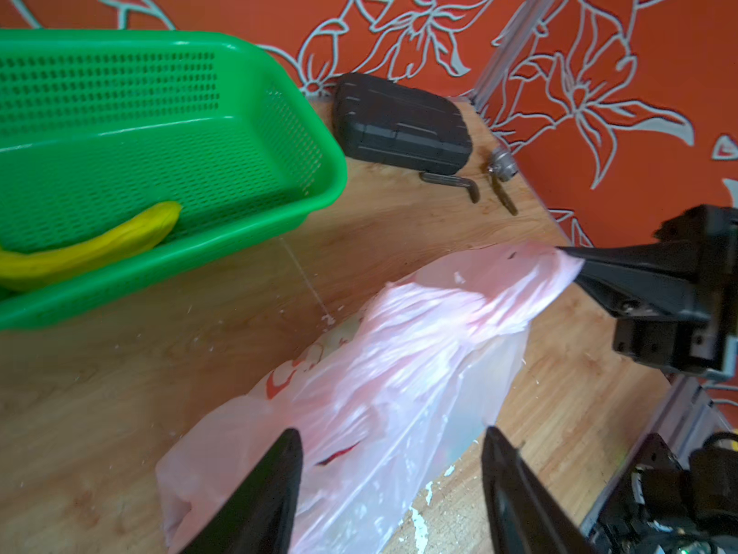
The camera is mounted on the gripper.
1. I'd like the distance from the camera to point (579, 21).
Maybe 576 mm.
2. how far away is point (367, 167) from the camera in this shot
About 528 mm from the camera.
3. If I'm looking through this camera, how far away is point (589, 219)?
Approximately 661 mm.
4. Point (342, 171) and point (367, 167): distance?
Roughly 172 mm.
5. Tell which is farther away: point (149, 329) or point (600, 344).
Point (600, 344) is further.
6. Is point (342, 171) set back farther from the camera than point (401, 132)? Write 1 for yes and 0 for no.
0
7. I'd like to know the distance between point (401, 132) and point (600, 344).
roughly 489 mm
